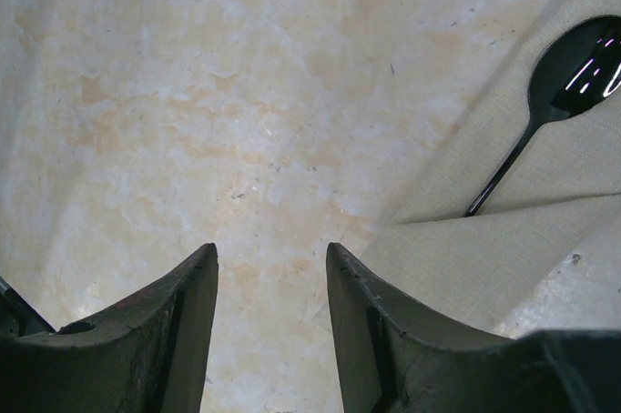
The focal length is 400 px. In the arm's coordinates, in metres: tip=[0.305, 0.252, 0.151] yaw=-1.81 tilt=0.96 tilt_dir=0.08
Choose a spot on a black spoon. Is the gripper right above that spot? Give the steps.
Black spoon: pixel (585, 64)
Where the gripper would land: (355, 232)
Offset right in the picture ≈ 0.126 m
Offset up in the picture ≈ 0.091 m
Picture right, in the arm's axes = (cos(yaw), sin(yaw)) = (cos(-1.81), sin(-1.81)) = (-0.237, -0.972)
Picture up, in the arm's axes = (-sin(yaw), cos(yaw)) = (0.972, -0.237)
Move = offset right × picture right + offset up × picture up = 0.126 × (-0.237, -0.972) + 0.091 × (0.972, -0.237) = (0.059, -0.144) m
Goal = tip + move = (0.305, 0.252) + (0.059, -0.144) = (0.364, 0.108) m
Distance to move = √(0.059² + (-0.144)²) = 0.156 m
Lined up (within 0.02 m)? 0.156 ≥ 0.02, so no
